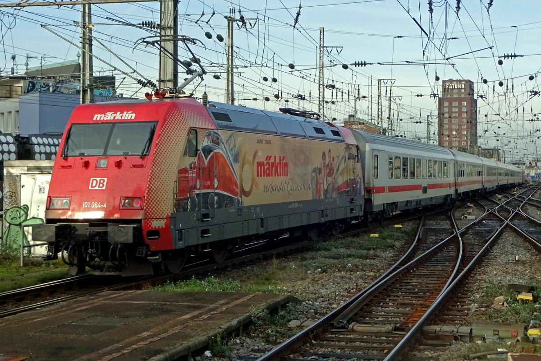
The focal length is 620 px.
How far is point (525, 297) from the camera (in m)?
10.16
